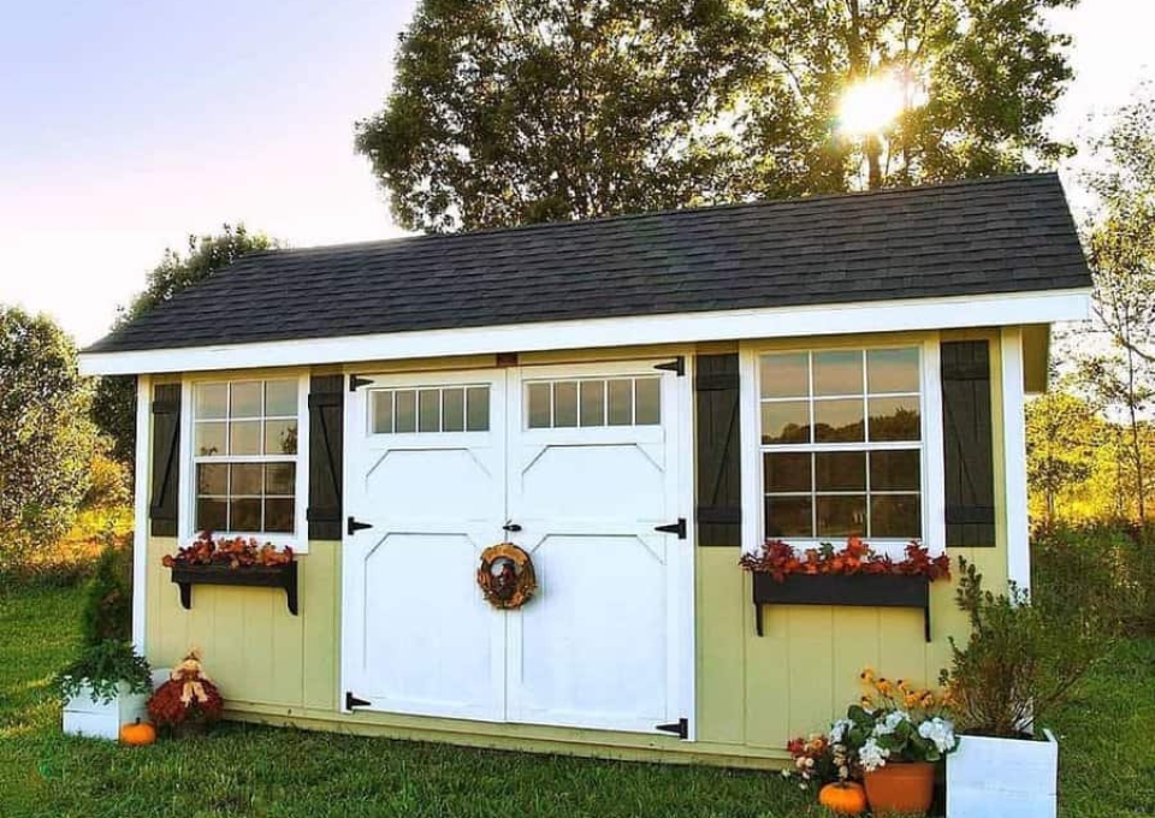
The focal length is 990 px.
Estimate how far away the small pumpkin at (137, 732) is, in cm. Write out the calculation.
Edges: (119, 734), (156, 733)
Real size ≈ 20.4 cm
Size in pixels = √((156 - 119)² + (734 - 733)²) = 37 px
Distance from the camera = focal length · real size / size in pixels = 990 · 20.4 / 37 = 545.8 cm
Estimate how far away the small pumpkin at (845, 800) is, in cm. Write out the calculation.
Edges: (817, 799), (866, 799)
Real size ≈ 20.4 cm
Size in pixels = 866 - 817 = 49 px
Distance from the camera = focal length · real size / size in pixels = 990 · 20.4 / 49 = 412.2 cm
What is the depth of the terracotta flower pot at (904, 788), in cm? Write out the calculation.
Edges: (863, 788), (934, 788)
Real size ≈ 28.9 cm
Size in pixels = 934 - 863 = 71 px
Distance from the camera = focal length · real size / size in pixels = 990 · 28.9 / 71 = 403.0 cm
